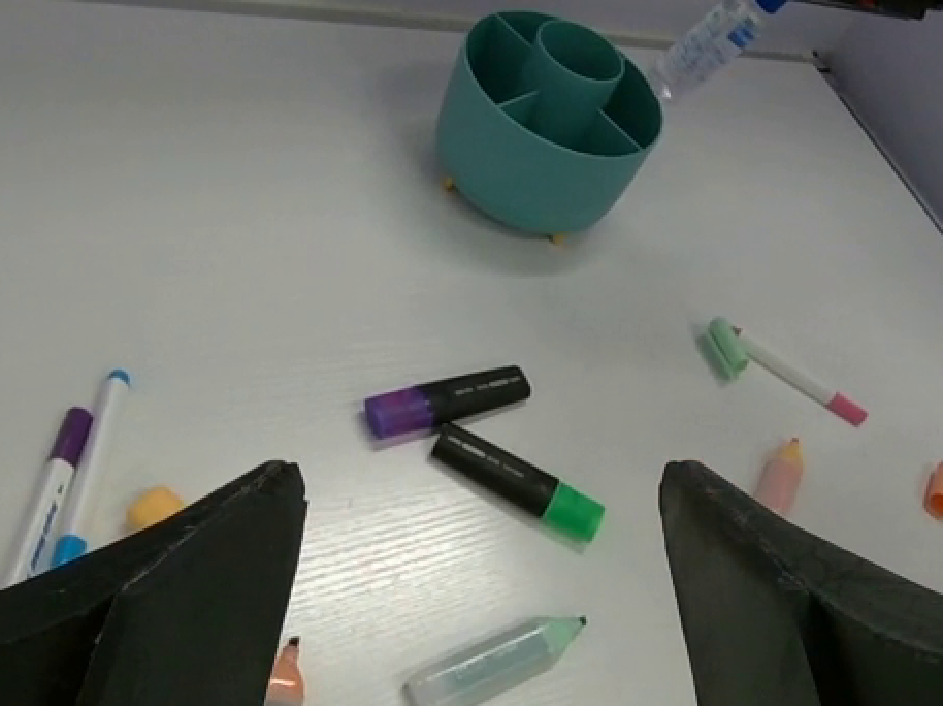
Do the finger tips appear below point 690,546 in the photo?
No.

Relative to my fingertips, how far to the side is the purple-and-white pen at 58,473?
Left 20.3 centimeters.

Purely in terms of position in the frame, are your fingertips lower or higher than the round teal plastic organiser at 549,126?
Lower.

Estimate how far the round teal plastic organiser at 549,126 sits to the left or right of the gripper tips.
Right 3.3 centimeters.

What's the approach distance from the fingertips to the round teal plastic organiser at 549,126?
About 39.3 centimeters.

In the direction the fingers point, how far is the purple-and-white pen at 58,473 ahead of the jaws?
About 12.2 centimeters.

